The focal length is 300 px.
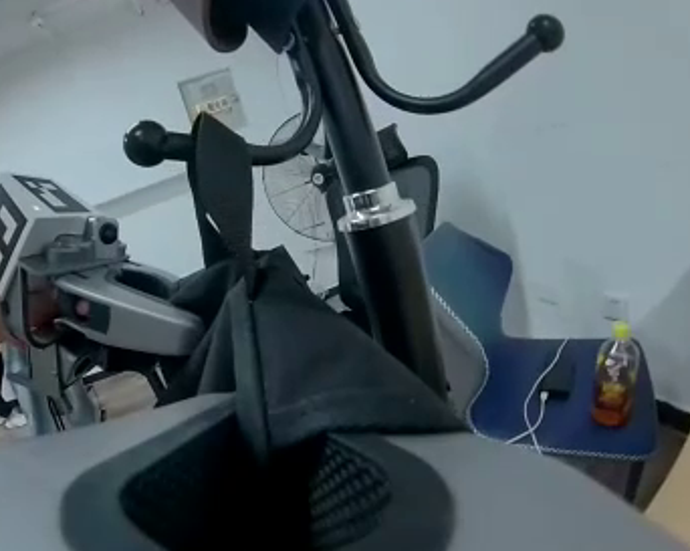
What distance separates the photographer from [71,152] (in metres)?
1.678

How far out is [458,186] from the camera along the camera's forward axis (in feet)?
4.498

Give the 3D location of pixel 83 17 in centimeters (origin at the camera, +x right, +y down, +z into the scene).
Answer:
(-208.5, -221.5, 141.4)

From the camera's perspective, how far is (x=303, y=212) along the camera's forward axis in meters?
2.015

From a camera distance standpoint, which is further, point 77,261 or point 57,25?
point 57,25

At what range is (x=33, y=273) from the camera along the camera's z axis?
0.122 metres

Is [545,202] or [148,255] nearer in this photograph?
[545,202]

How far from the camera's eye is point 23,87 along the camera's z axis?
4.384ft

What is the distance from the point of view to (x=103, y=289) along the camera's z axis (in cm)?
14.7

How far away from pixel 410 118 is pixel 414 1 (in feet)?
1.763

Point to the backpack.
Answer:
(287, 362)

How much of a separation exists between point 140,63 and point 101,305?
2.900 m

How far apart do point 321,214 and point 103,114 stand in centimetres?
199.5

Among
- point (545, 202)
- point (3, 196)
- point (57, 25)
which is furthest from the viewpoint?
point (57, 25)

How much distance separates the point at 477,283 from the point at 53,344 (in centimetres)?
89.0

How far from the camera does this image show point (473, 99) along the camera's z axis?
0.165 m

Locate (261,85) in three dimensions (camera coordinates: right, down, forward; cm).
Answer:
(-68.3, -170.1, 234.1)

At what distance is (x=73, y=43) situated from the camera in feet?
4.847
